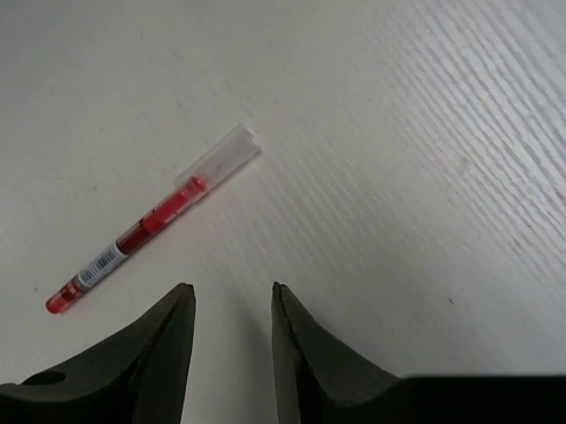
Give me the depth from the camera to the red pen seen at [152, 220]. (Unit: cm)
It's roughly 21.4 cm from the lens.
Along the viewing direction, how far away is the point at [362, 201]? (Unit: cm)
The depth is 19.0 cm.
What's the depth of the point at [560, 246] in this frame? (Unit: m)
Its depth is about 0.167 m.
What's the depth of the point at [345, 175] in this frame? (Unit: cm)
That's 19.2 cm.
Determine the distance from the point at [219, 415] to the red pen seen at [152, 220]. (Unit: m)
I'd say 0.096 m.
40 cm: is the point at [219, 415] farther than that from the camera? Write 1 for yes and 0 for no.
0
